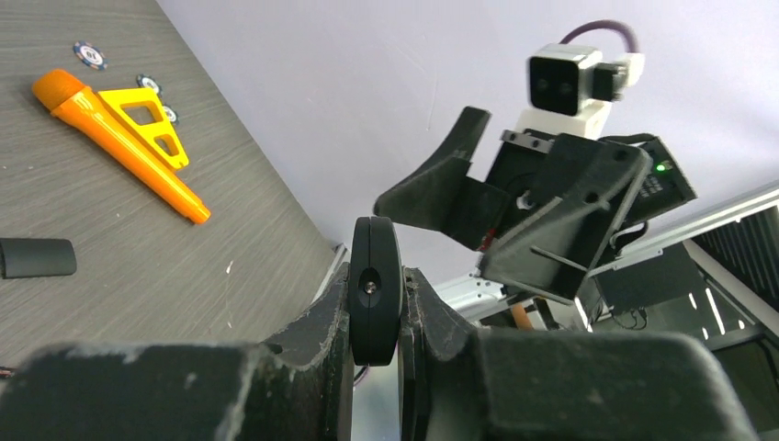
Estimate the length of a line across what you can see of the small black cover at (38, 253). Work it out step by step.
Physical size ≈ 3.6 cm
Edges: (38, 239), (38, 276)
Apparent size = 276 − 239 = 37 px
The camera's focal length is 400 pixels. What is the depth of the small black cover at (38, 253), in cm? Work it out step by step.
Depth = focal length × physical size / apparent size = 400 × 3.6 / 37 = 38.9 cm
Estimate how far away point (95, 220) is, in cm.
43.7
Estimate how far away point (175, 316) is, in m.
0.47
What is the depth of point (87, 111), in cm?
44.6
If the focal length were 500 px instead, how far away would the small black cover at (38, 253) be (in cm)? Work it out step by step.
Depth = focal length × physical size / apparent size = 500 × 3.6 / 37 = 48.6 cm
